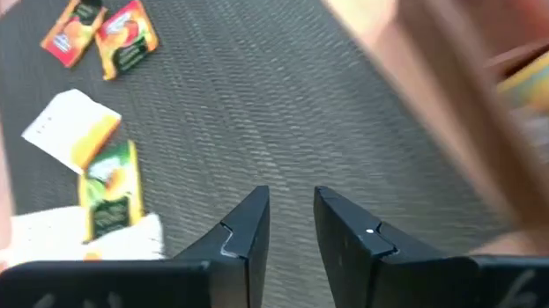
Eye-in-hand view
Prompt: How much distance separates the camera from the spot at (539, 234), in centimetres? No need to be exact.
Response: 16 centimetres

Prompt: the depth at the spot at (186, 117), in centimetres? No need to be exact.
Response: 25 centimetres

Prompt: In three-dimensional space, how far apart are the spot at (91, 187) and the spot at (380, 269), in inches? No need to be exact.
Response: 11 inches

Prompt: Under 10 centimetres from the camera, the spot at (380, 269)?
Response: Yes

